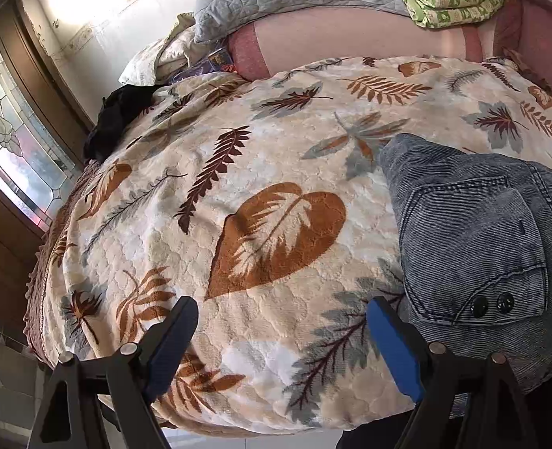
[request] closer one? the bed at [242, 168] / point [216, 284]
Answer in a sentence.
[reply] For the bed at [242, 168] versus point [216, 284], closer to the camera is point [216, 284].
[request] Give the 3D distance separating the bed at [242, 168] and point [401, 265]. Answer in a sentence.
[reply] The vector from the bed at [242, 168] to point [401, 265] has a length of 23.1 cm.
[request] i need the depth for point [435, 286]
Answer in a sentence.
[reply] Seen from the camera, point [435, 286] lies at a depth of 12.8 cm.
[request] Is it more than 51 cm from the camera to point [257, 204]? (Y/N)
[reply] N
